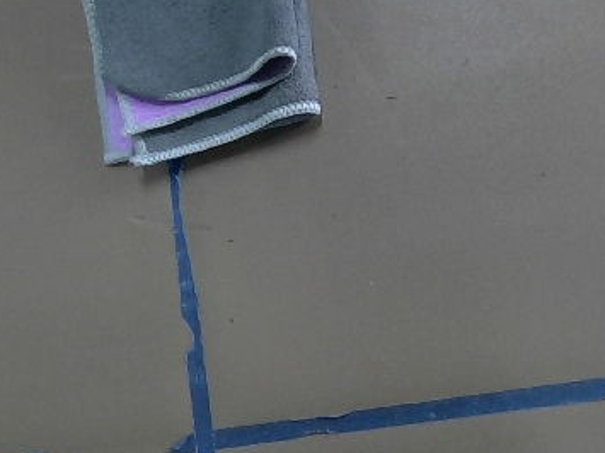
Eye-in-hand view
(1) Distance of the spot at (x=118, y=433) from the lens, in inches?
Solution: About 15.9 inches
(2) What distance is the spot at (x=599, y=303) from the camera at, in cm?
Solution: About 35.7 centimetres
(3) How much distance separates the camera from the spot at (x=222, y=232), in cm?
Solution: About 40.8 centimetres
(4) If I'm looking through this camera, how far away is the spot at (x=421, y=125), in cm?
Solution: About 39.1 centimetres
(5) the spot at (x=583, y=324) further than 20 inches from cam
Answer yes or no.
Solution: No
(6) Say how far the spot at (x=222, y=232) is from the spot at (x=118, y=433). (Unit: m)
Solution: About 0.116 metres
